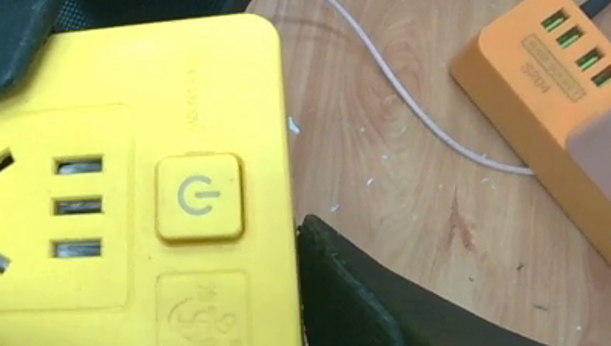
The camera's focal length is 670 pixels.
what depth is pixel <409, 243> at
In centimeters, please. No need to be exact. It's roughly 31 cm from the lens.
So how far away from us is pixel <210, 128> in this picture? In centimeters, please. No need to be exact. About 10 cm from the camera.
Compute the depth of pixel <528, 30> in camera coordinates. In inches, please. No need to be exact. Its depth is about 12 in.
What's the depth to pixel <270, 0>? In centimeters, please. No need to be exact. 33 cm from the camera.
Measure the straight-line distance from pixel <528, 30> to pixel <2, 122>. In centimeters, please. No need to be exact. It comes to 26 cm.
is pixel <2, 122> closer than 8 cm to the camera no
